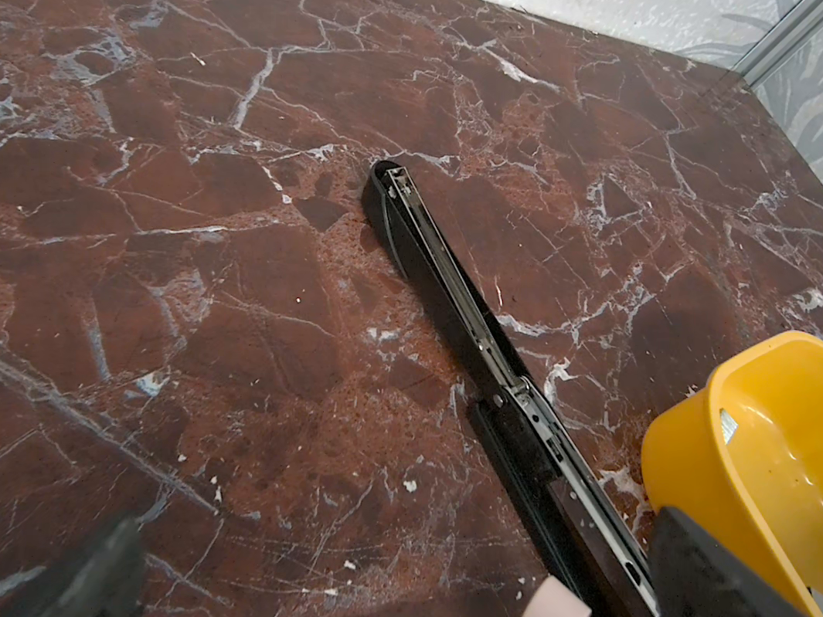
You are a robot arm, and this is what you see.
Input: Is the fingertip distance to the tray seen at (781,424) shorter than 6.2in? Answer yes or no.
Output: No
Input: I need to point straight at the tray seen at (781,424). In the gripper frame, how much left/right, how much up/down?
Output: 10.4in right, 6.7in down
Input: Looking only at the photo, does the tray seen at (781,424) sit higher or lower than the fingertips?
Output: Higher
